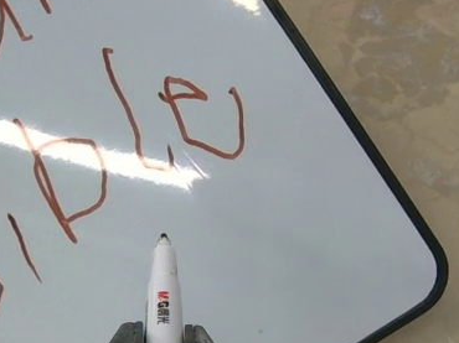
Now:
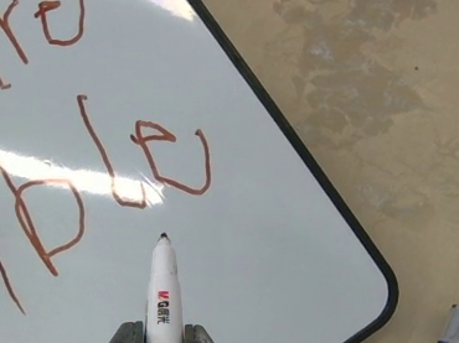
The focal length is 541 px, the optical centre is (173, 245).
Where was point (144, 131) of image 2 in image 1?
[173, 89]
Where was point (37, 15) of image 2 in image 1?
out of view
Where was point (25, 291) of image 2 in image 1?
[42, 259]
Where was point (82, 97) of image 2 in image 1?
[108, 50]
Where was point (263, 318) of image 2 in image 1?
[297, 298]
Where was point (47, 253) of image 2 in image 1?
[67, 218]
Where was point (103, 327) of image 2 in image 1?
[123, 300]
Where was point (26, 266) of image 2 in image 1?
[44, 232]
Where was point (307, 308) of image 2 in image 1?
[345, 289]
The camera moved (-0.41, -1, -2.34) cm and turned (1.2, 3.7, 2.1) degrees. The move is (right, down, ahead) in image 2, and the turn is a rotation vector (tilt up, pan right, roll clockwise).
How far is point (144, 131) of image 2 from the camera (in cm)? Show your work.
In image 1: (173, 89)
Lens distortion: small
Corrected for the turn = (173, 89) rotated by (-1.2, -3.7, -2.1) degrees = (133, 102)
Disparity in y = 102 − 131 = -29 px
Pixels from centre = 102 − 245 = -143 px
Depth = (focal length × move down − pixels from centre × move ahead) ÷ disparity = (541 × (-1) − (-143) × (-2.34)) ÷ (-29) = (-541 − 334.62) ÷ (-29) = -875.62 ÷ (-29) = 30.2 cm
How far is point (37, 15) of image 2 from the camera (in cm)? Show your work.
In image 1: out of view, so can't triangulate
Estimated depth ≈ 28.9 cm
